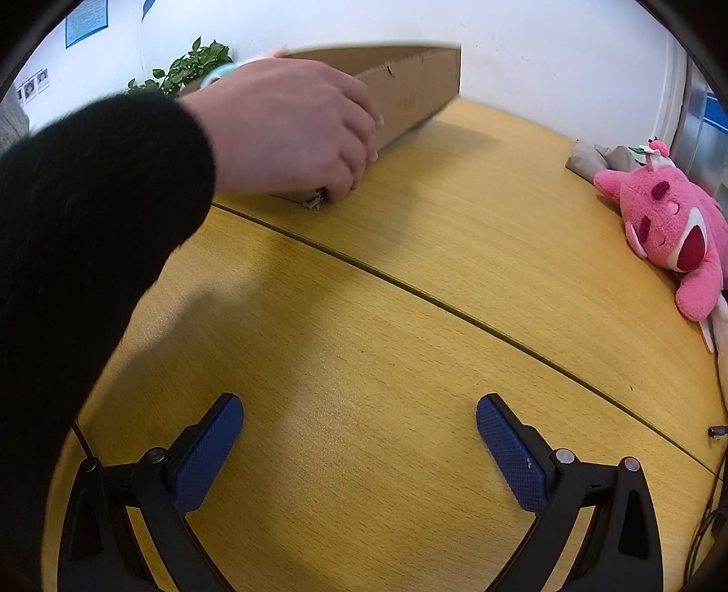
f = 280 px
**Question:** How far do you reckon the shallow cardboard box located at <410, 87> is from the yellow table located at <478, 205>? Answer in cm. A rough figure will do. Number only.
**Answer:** 13

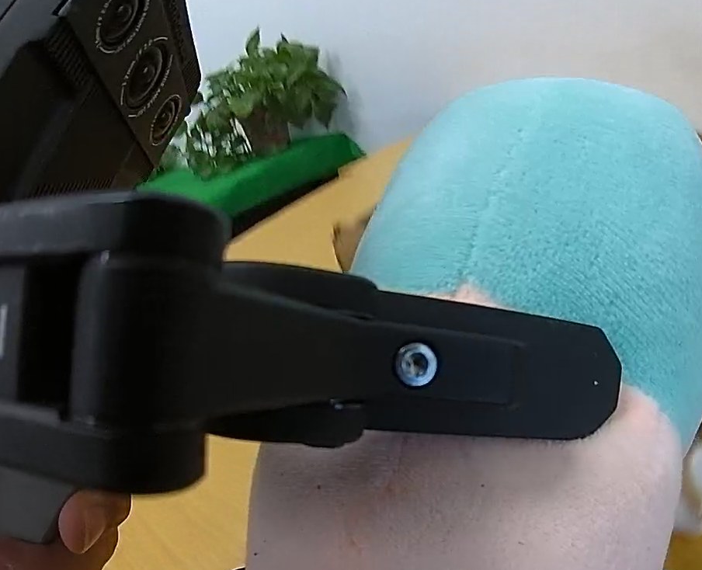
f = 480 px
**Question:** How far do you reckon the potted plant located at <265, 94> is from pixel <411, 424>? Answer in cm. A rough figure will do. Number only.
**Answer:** 123

